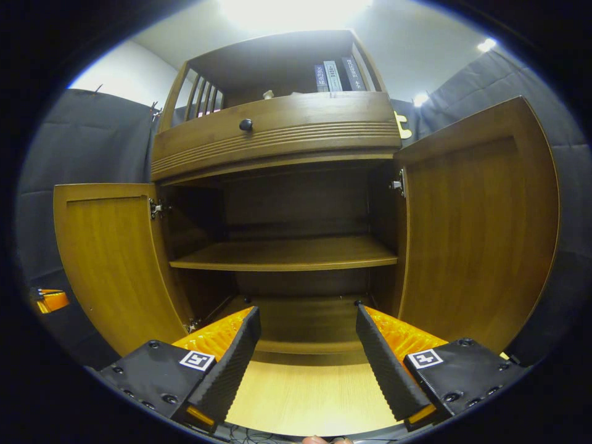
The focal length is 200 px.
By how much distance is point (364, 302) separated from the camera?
2.109 feet

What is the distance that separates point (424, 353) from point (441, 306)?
0.626ft

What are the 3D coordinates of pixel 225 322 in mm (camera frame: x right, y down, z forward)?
(-51, 79, 115)

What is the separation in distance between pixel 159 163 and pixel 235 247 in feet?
1.205

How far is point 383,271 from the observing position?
1.580ft

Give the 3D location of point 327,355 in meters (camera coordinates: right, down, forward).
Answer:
(0.089, 0.469, 0.477)

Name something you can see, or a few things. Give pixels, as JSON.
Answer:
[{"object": "desk", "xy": [306, 394]}, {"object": "books", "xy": [333, 75]}]

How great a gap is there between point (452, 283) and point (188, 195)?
68.7 centimetres

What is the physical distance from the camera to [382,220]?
489 mm

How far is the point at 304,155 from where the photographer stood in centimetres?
34.1

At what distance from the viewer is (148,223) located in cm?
39.5

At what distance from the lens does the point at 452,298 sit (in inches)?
6.44

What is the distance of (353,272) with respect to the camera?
72.5cm

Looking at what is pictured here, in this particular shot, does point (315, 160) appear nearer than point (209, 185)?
Yes

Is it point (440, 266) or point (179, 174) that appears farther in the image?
point (179, 174)

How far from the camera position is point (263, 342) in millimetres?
463

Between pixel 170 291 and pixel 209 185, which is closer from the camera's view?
pixel 170 291

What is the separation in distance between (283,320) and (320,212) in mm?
454
